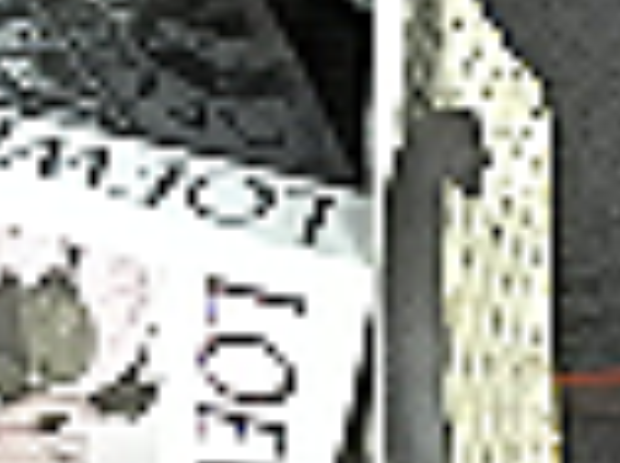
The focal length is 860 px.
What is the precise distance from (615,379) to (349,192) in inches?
6.66

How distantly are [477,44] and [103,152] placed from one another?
13.4 cm

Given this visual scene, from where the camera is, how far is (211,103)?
273 millimetres

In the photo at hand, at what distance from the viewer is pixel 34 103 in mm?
295

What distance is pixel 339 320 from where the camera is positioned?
25.6cm

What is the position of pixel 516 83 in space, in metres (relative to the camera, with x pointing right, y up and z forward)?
(0.083, 0.059, 0.343)

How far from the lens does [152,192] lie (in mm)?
268

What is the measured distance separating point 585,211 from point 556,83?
6.5 centimetres

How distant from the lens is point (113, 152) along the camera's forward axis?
28.6 cm

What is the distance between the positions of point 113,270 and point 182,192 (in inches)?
1.28

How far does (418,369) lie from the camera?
18.8 cm

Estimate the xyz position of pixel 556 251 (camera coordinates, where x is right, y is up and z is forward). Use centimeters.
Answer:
(11.3, -0.9, 39.1)

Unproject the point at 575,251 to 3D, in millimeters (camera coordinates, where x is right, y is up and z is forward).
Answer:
(121, -9, 387)

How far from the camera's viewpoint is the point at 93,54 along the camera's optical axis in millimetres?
270

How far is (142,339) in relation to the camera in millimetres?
281

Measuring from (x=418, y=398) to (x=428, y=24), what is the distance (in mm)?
125

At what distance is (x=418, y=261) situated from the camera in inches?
7.77

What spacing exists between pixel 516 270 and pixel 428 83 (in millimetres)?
98
